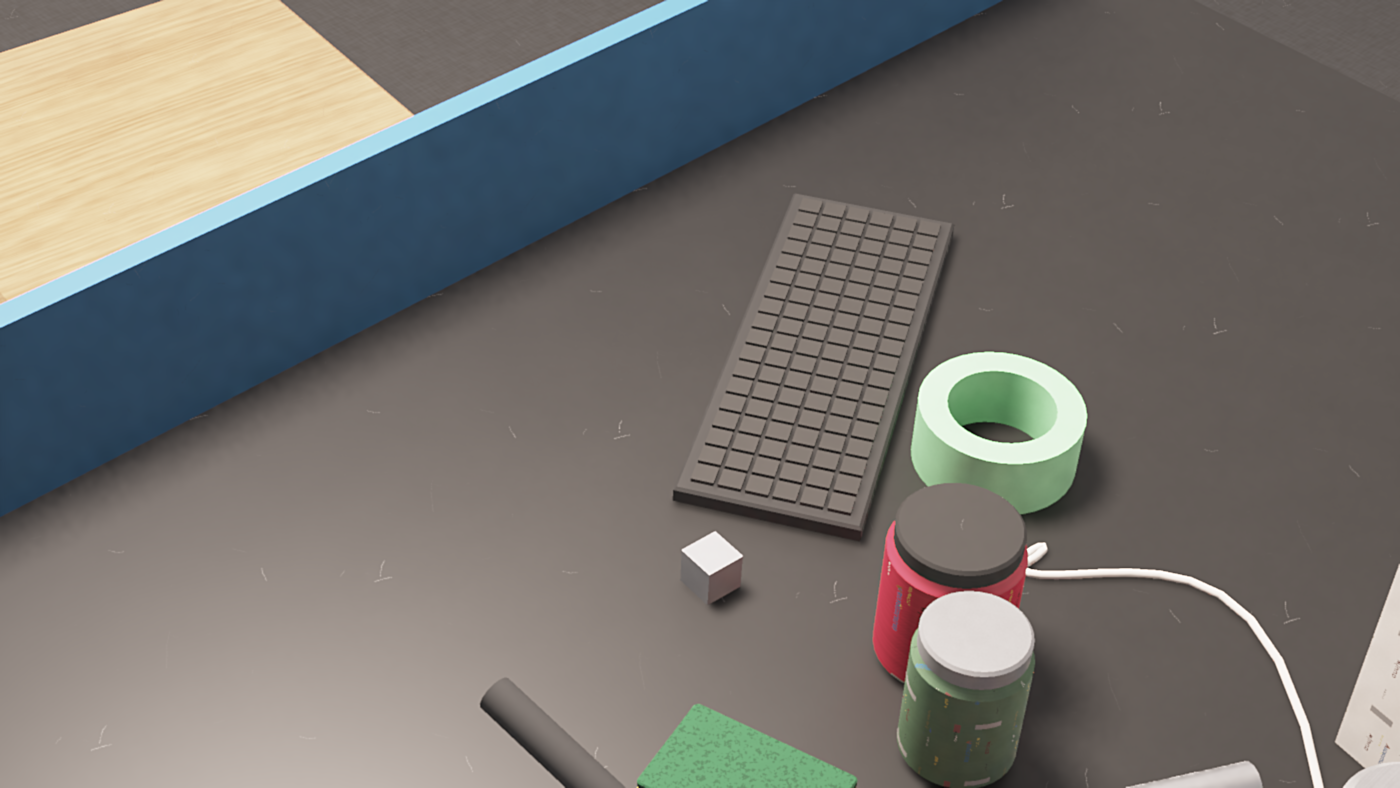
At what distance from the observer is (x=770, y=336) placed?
1582 mm

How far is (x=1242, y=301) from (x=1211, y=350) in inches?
2.75

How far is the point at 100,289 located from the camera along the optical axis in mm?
1394

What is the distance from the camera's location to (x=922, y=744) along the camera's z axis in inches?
50.31

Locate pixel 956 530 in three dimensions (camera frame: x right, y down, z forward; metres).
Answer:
(0.154, 0.082, 1.304)

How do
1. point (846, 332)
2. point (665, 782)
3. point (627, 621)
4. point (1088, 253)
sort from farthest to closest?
point (1088, 253) > point (846, 332) > point (627, 621) > point (665, 782)

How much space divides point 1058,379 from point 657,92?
40.8 centimetres

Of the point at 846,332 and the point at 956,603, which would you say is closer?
the point at 956,603

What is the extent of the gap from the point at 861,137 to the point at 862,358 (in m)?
0.309

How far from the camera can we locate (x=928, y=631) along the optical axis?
124.9 cm

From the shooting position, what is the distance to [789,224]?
1691mm

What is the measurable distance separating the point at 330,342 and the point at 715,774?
50.0cm

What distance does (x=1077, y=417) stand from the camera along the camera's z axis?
1481 millimetres

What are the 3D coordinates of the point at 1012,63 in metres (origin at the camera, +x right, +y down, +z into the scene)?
(0.275, -0.291, 1.908)

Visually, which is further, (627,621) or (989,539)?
(627,621)

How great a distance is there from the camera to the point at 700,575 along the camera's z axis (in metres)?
1.391

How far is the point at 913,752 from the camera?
1.289m
